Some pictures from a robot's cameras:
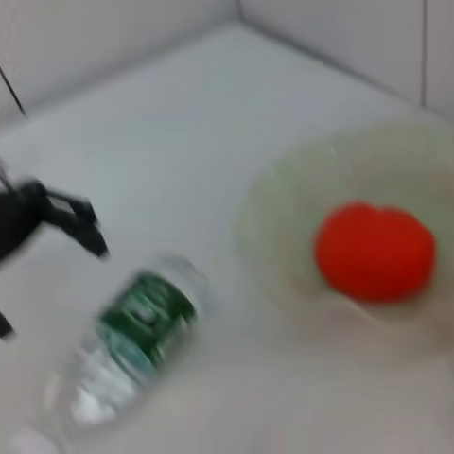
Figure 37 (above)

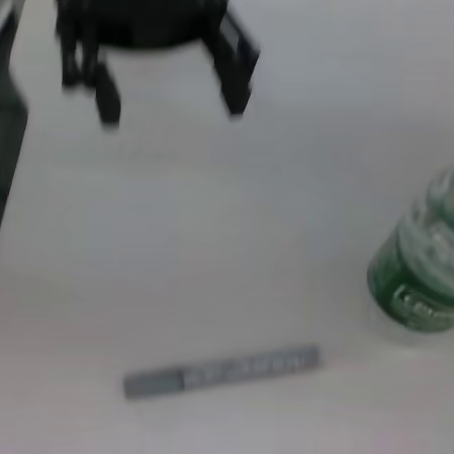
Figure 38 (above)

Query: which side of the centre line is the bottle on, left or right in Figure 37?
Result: left
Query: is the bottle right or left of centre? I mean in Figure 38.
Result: right
